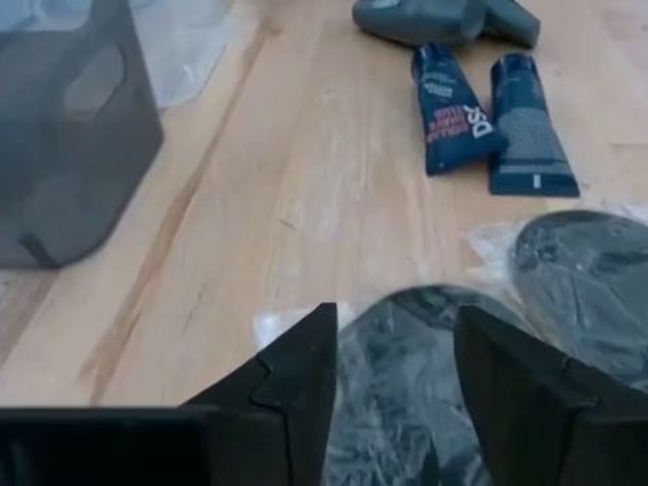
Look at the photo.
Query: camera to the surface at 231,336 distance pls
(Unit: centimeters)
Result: Around 17.7 centimeters.
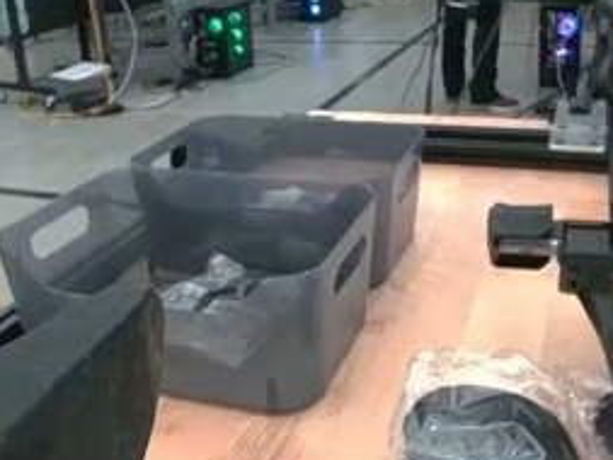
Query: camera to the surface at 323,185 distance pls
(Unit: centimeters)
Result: Around 49.2 centimeters.
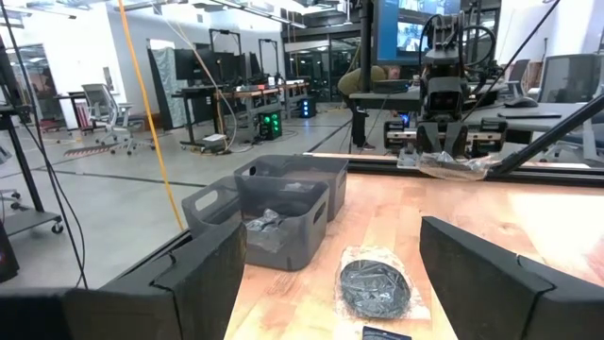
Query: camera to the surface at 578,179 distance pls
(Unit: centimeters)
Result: Around 63.8 centimeters.
